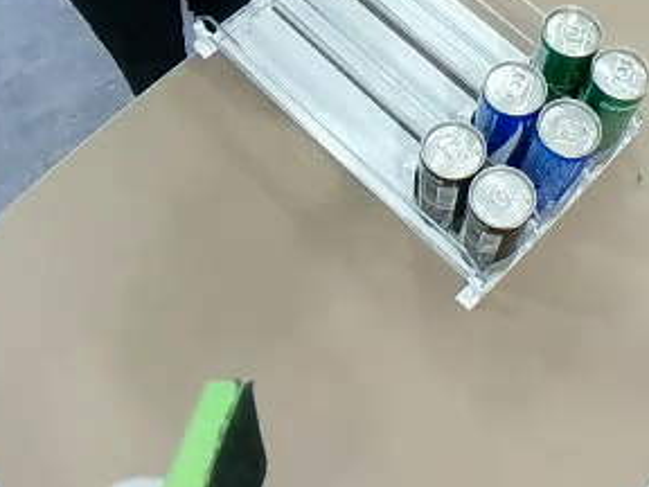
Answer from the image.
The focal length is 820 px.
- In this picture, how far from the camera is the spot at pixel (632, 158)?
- 73.8 cm
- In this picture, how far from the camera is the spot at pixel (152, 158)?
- 76.6 cm
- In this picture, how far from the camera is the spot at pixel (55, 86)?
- 181.9 cm
